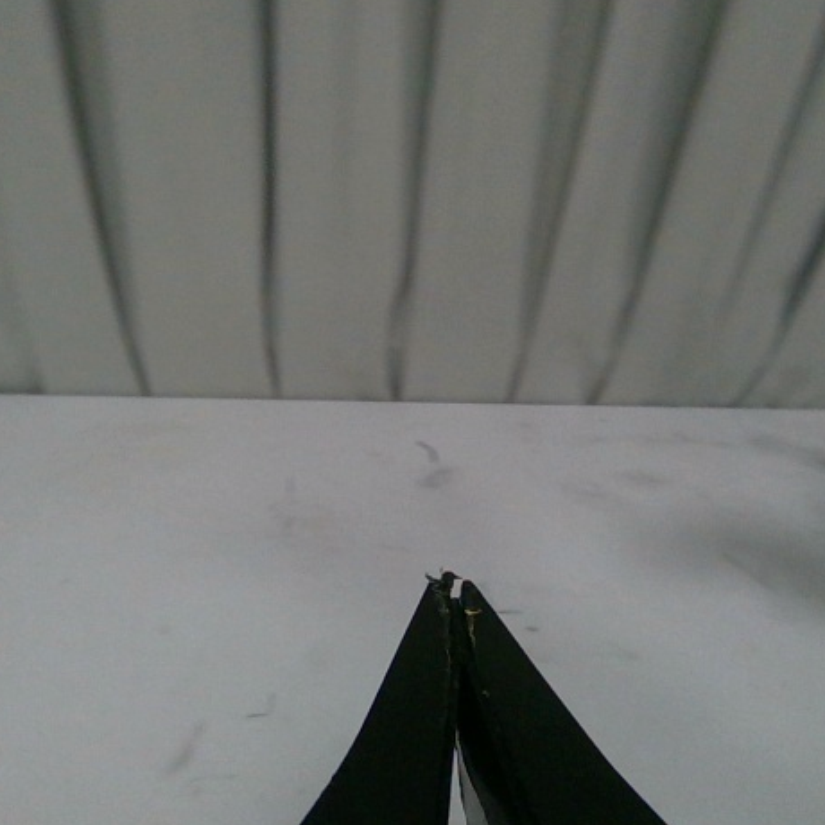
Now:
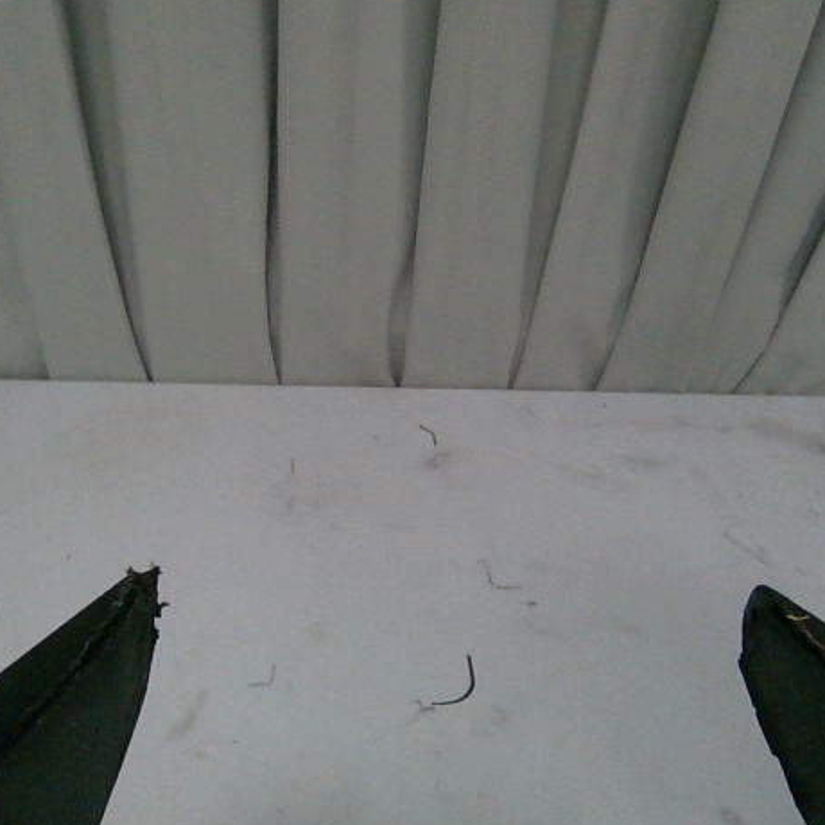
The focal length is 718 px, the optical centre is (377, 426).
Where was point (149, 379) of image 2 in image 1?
[146, 393]
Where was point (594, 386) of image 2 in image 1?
[594, 400]
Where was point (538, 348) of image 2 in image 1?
[538, 362]
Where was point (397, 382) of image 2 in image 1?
[396, 397]
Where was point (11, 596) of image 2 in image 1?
[6, 622]
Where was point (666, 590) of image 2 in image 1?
[666, 615]
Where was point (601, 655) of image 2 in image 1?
[601, 683]
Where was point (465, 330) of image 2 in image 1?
[464, 345]
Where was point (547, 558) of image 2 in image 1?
[547, 581]
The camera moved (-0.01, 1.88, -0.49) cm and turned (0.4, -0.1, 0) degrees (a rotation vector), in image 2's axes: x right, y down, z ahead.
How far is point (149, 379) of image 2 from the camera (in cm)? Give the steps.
In image 1: (146, 393)
Lens distortion: small
With the camera's turn undone = (146, 393) rotated by (-0.4, 0.1, 0) degrees = (147, 398)
Disparity in y = 398 - 379 = 19 px
Pixels from centre = 398 - 426 = -28 px
Depth = (focal length × move down - pixels from centre × move ahead) / disparity = (718 × 1.88 - (-28) × (-0.49)) / 19 = (1349.84 - 13.72) / 19 = 1336.12 / 19 = 70.3 cm
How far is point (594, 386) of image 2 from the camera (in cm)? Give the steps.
In image 1: (594, 400)
Lens distortion: small
With the camera's turn undone = (594, 400) rotated by (-0.4, 0.1, 0) degrees = (595, 405)
Disparity in y = 405 - 386 = 19 px
Pixels from centre = 405 - 426 = -21 px
Depth = (focal length × move down - pixels from centre × move ahead) / disparity = (718 × 1.88 - (-21) × (-0.49)) / 19 = (1349.84 - 10.29) / 19 = 1339.55 / 19 = 70.5 cm
